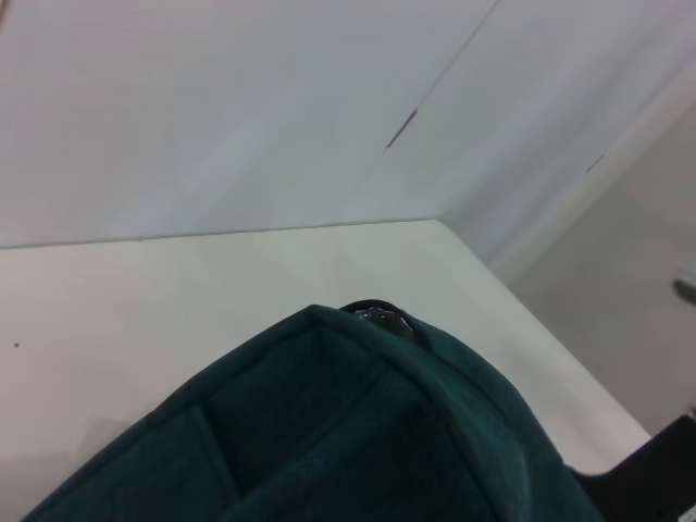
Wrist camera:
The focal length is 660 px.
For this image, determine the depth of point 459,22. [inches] Looks like 20.1 inches.
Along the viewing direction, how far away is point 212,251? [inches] It's roughly 20.8 inches from the lens.
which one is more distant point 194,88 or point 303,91 That's point 303,91.
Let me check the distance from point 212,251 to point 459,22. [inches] It comes to 10.3 inches.
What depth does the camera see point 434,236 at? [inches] I'd estimate 33.4 inches.
